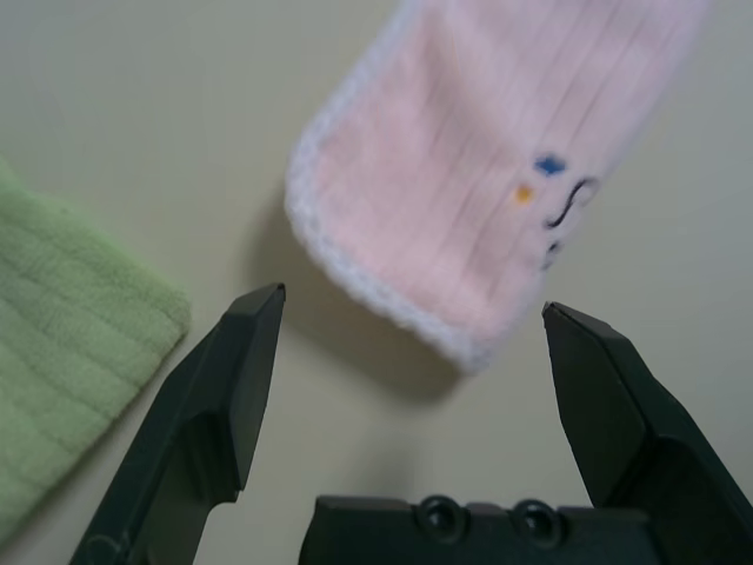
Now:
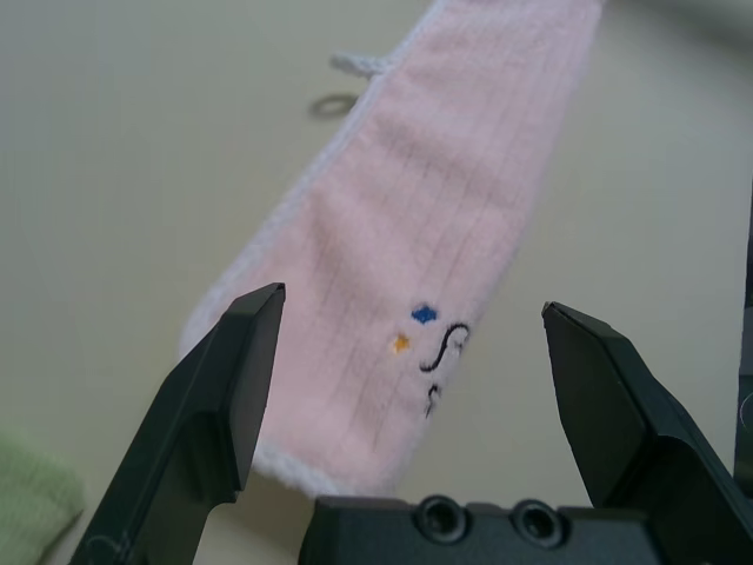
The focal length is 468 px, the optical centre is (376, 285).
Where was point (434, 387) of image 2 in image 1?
[554, 246]
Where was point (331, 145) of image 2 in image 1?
out of view
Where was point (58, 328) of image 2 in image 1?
[151, 150]
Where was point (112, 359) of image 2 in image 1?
[208, 187]
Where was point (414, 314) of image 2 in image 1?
[539, 164]
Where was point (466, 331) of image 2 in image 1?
[595, 186]
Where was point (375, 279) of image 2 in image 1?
[496, 121]
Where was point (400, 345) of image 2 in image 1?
[522, 196]
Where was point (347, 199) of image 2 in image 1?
[468, 23]
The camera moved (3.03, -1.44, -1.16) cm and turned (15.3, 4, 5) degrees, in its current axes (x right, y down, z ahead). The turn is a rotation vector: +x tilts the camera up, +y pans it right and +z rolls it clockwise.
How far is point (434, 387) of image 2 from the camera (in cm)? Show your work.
In image 1: (554, 246)
Lens distortion: small
Without the rotation = (554, 246) rotated by (-15.3, -4, -5) degrees = (520, 357)
Parallax in x = 520 - 434 = 86 px
Pixels from centre = 520 - 376 = 144 px
Depth = (focal length · move right - pixels from centre · move ahead) / parallax = (468 · 3.03 - 144 · (-1.16)) / 86 = (1418.04 - (-167.04)) / 86 = 1585.08 / 86 = 18.4 cm
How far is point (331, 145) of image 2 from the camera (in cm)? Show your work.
In image 1: out of view, so can't triangulate
Estimated depth ≈ 23.6 cm
